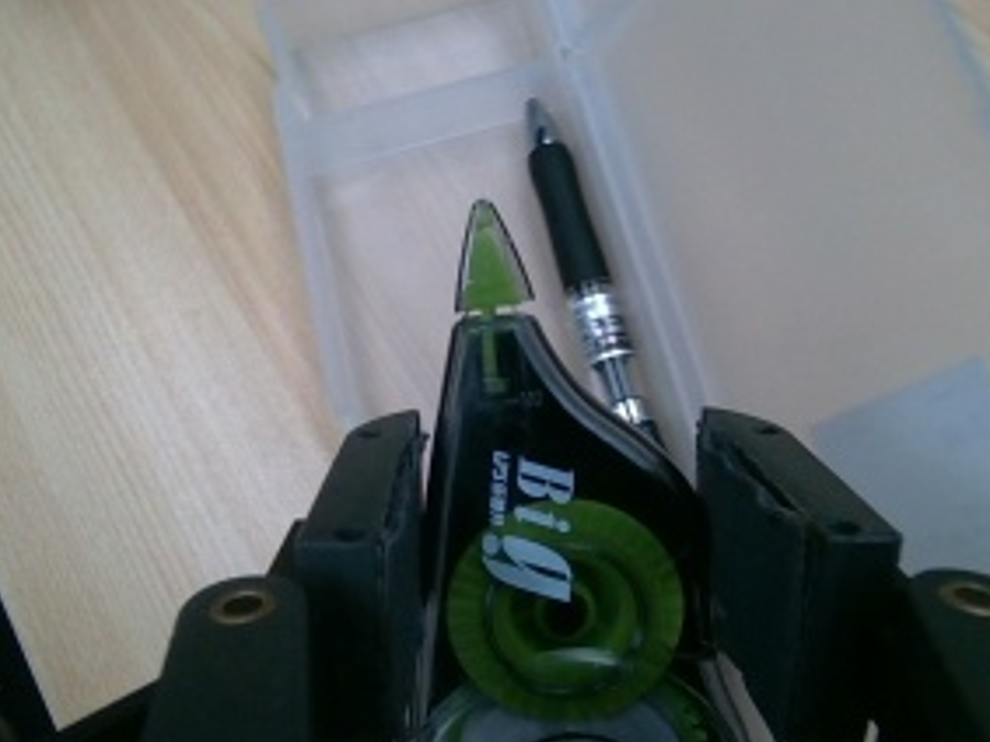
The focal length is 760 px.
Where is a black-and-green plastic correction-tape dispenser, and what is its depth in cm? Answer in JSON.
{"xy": [550, 575], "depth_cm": 8.7}
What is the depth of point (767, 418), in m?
0.174
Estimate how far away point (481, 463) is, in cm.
9.0
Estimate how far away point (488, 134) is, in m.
0.199
